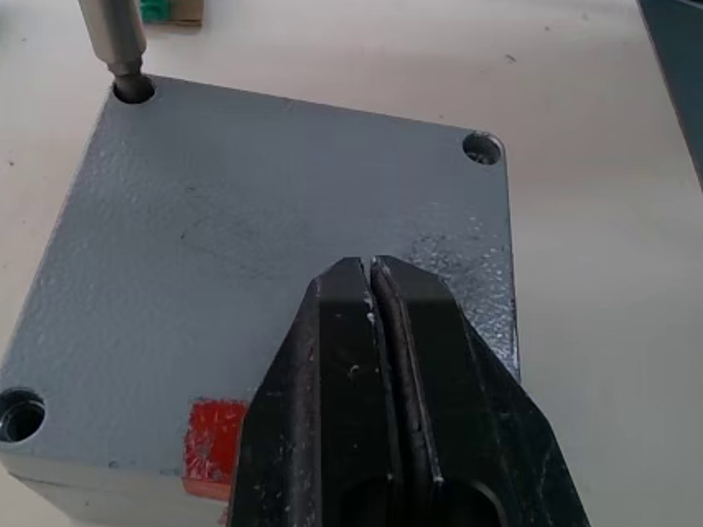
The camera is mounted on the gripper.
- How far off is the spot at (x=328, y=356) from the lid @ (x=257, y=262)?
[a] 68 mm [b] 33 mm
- [b]
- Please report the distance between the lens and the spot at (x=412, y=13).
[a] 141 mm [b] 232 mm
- [b]
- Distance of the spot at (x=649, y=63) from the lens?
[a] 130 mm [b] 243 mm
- [b]
